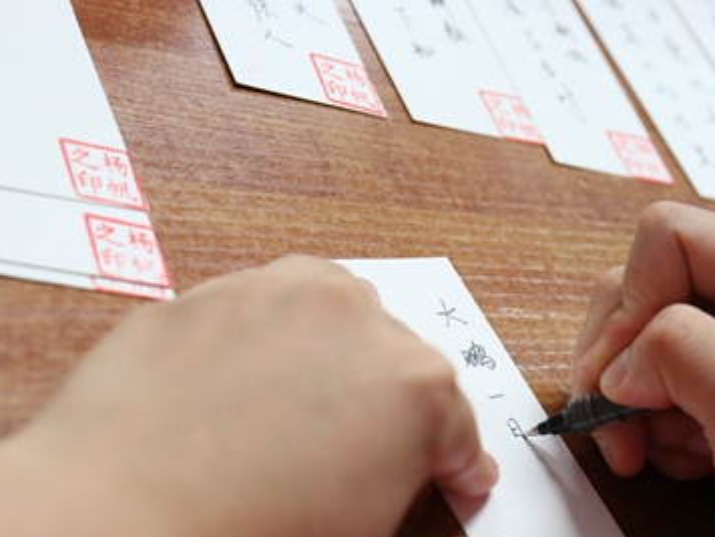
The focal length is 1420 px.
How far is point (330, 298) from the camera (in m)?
0.28
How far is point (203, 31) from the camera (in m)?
0.37
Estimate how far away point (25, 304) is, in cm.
29.2
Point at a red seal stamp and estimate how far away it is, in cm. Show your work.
Pixel: (101, 173)
Endpoints: (59, 143), (145, 206)
Apparent size = sqrt((145 - 59)**2 + (206 - 143)**2) = 107 px
Actual size ~ 2.4 cm
Distance = focal length * actual size / apparent size = 1420 * 2.4 / 107 = 31.9 cm
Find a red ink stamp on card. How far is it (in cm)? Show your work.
Pixel: (127, 252)
Endpoints: (85, 220), (169, 282)
Apparent size = sqrt((169 - 85)**2 + (282 - 220)**2) = 104 px
Actual size ~ 2.3 cm
Distance = focal length * actual size / apparent size = 1420 * 2.3 / 104 = 31.4 cm
